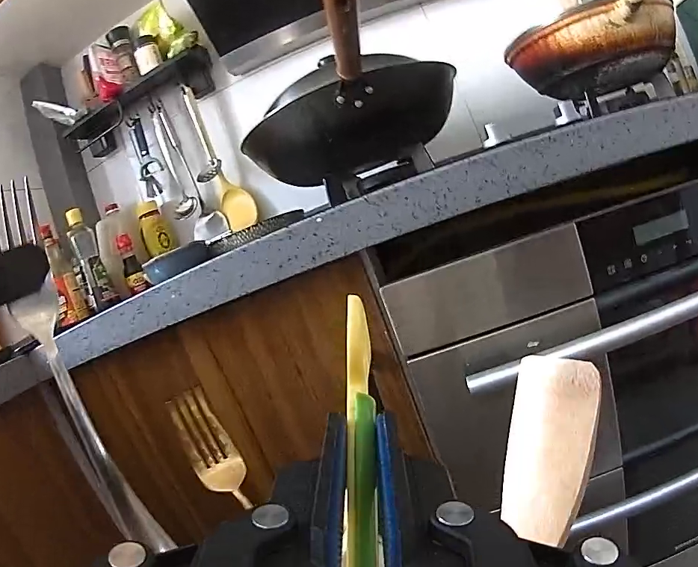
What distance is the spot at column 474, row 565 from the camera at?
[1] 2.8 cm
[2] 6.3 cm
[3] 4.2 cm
[2] 6.3 cm
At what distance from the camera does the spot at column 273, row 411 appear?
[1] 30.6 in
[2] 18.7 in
[2] 18.7 in
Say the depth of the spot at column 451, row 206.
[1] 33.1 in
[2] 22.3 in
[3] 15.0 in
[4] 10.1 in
[3] 15.0 in
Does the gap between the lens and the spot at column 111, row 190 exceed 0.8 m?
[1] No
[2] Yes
[2] Yes
